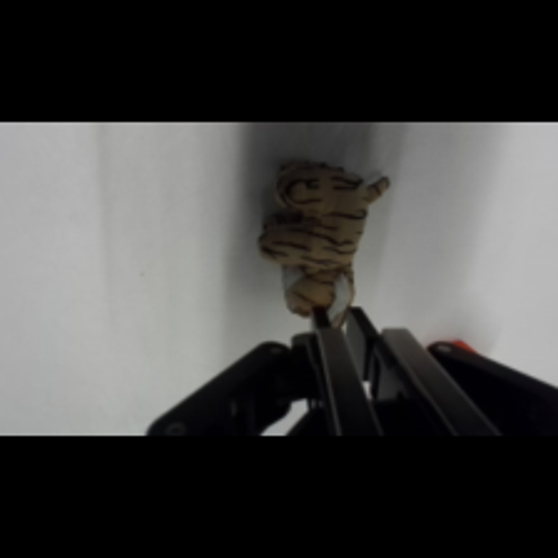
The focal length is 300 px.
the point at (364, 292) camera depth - 30.5 centimetres.
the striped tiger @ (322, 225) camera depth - 22.0 centimetres.
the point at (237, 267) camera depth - 29.0 centimetres.
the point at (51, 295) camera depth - 28.7 centimetres.
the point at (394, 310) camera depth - 31.3 centimetres.
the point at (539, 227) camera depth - 29.8 centimetres.
